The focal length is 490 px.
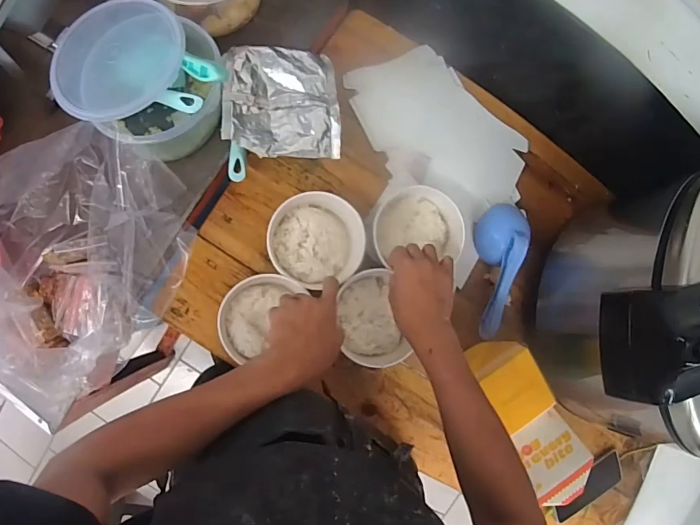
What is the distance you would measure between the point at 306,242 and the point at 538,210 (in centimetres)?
39.0

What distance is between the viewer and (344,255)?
2.220 feet

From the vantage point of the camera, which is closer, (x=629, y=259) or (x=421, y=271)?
(x=421, y=271)

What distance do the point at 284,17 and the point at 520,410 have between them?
0.638 metres

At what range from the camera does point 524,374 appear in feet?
1.956

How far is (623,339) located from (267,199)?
50.3 centimetres

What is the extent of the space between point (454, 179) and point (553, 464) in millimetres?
440

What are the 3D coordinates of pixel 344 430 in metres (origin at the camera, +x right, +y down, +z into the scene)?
(-0.003, 0.161, 0.452)

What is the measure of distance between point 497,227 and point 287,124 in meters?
0.339

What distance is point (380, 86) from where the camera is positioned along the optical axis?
0.729 metres

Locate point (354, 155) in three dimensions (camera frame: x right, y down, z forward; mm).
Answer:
(8, -161, 728)

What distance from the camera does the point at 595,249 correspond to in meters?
0.763

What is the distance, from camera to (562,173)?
78.0 centimetres

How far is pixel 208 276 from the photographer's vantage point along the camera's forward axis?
0.664 m

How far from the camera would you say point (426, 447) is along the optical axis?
708 mm

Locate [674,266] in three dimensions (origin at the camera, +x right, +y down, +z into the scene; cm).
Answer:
(34.8, 0.6, 43.9)

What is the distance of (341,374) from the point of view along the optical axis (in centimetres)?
68.2

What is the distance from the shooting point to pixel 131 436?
0.379 m

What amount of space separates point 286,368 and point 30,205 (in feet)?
1.285
